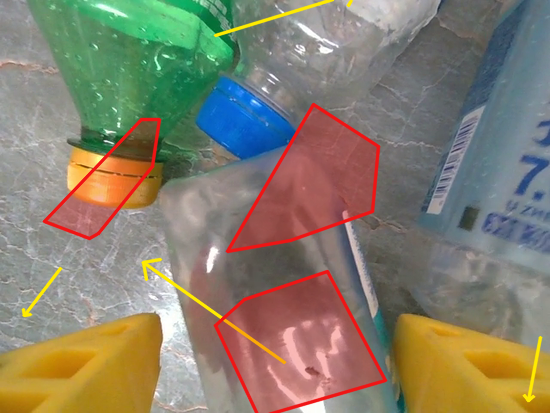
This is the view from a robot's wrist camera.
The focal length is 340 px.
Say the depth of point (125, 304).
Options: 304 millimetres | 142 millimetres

142 millimetres

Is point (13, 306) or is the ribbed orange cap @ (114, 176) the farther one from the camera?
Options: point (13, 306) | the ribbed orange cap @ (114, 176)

point (13, 306)

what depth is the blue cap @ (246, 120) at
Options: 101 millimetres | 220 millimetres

101 millimetres

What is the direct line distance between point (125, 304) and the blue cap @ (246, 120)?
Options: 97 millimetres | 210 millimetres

97 millimetres

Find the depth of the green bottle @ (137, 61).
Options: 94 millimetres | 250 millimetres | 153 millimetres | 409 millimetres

94 millimetres

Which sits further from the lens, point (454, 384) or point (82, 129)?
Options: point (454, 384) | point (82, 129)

point (82, 129)

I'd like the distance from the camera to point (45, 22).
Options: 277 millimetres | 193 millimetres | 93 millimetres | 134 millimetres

93 millimetres

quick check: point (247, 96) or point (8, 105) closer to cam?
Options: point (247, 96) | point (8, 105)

point (247, 96)

